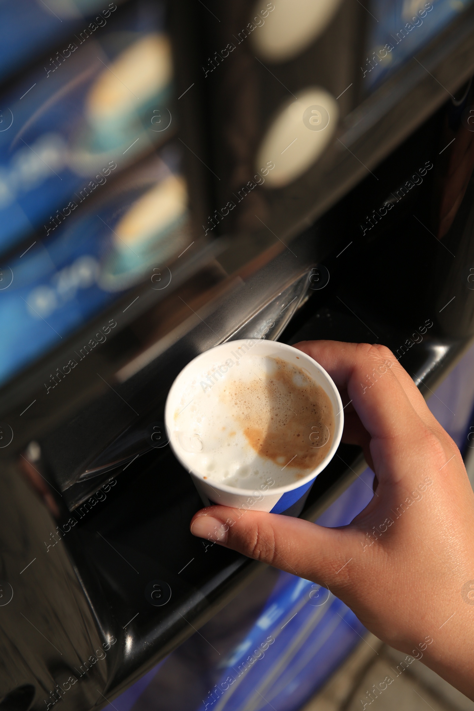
Q: How far does the camera sit from the white paper cup?
A: 302 mm
Q: Depth-wise, the spot at pixel (255, 412) or the spot at pixel (257, 73): which comes first?
A: The spot at pixel (257, 73)
Q: Find the depth of the cup rim.
A: 301 mm
Q: Report the depth difference of the coffee foam located at (254, 423) with respect to the spot at pixel (304, 116).
A: 100 mm
Q: Give the 3D distance separating the white paper cup located at (220, 489) and the cup rim located at (268, 491).
A: 18 mm
Q: What depth would a depth sensor at the camera report for the spot at pixel (359, 207)?
A: 400 mm
